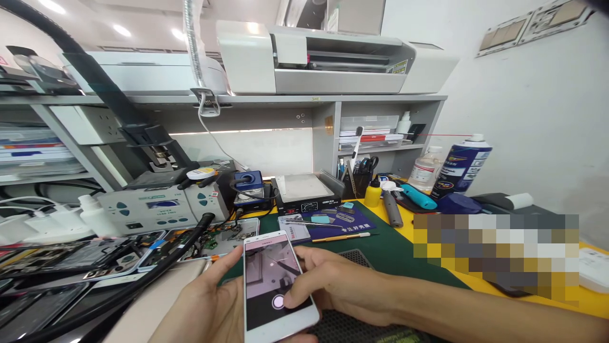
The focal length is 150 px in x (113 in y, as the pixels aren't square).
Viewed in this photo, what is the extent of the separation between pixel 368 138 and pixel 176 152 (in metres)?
0.462

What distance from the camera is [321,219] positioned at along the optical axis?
34.6cm

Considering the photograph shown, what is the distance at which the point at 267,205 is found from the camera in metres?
0.380

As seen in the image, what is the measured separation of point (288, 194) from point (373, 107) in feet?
1.479

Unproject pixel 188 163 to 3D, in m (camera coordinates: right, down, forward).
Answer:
(-0.263, -0.023, 0.353)

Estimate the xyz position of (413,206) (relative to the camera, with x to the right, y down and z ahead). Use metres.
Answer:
(0.281, 0.116, 0.382)

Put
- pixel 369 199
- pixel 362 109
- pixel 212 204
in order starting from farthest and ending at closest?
pixel 362 109 → pixel 369 199 → pixel 212 204

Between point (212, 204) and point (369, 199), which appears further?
point (369, 199)

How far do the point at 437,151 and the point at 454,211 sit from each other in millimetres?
221

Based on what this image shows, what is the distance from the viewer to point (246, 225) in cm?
34.1

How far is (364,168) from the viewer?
379 millimetres

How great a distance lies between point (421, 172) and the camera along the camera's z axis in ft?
1.488

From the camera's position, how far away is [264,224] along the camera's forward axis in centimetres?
34.5

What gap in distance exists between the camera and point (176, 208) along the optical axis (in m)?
0.300

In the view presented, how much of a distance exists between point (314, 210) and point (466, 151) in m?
0.383

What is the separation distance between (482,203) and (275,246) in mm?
449

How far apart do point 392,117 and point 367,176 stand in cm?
22.6

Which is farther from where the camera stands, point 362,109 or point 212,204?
point 362,109

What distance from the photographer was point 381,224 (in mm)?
331

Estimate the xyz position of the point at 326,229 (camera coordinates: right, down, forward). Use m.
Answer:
(0.051, 0.160, 0.316)

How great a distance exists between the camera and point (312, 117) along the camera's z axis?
51.5cm

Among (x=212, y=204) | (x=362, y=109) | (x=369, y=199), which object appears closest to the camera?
(x=212, y=204)
